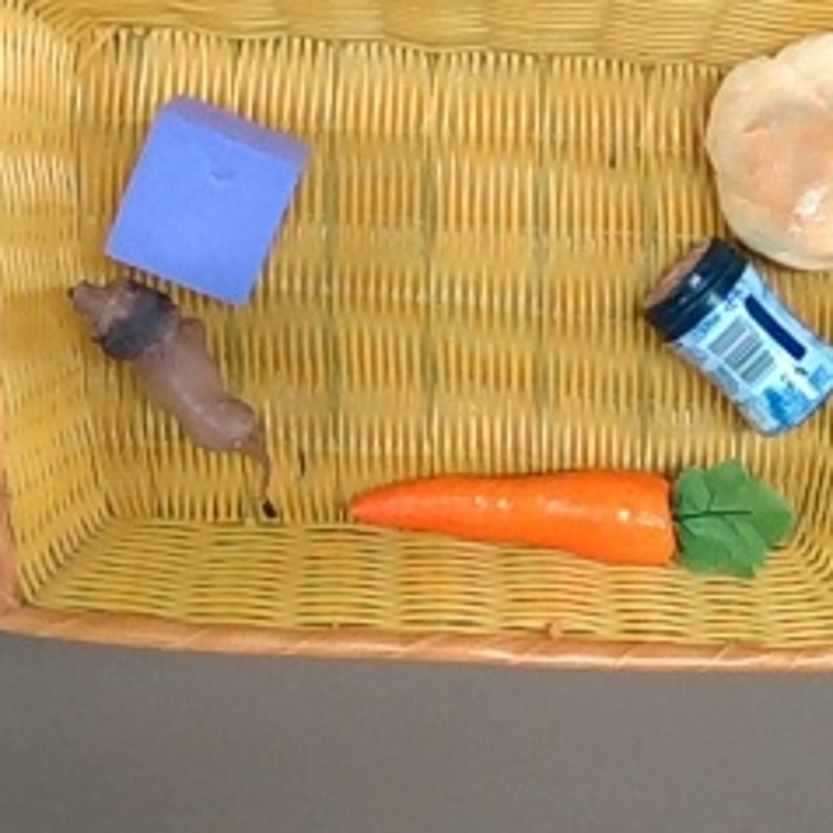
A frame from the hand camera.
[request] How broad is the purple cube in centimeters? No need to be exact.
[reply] Around 6 cm.
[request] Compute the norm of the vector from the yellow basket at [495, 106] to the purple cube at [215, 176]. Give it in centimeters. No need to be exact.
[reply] Around 13 cm.
